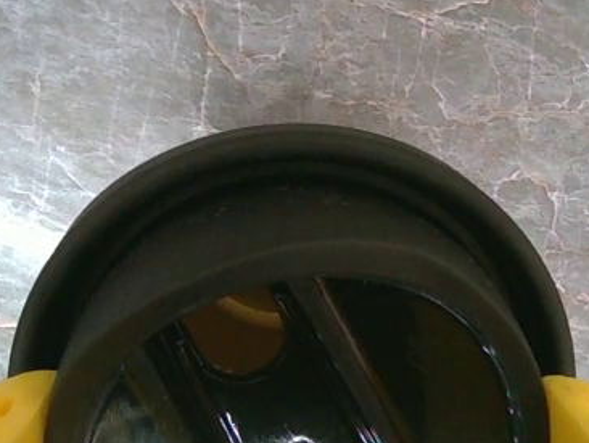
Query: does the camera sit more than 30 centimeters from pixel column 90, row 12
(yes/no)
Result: No.
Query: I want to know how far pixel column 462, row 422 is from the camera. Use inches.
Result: Around 3.6 inches.
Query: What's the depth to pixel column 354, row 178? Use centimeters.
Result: 9.6 centimeters.
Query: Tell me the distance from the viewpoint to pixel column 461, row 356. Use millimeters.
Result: 90 millimeters or so.
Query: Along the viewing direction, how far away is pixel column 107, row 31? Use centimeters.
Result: Around 18.5 centimeters.
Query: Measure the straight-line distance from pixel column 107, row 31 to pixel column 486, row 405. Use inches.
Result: Around 5.9 inches.
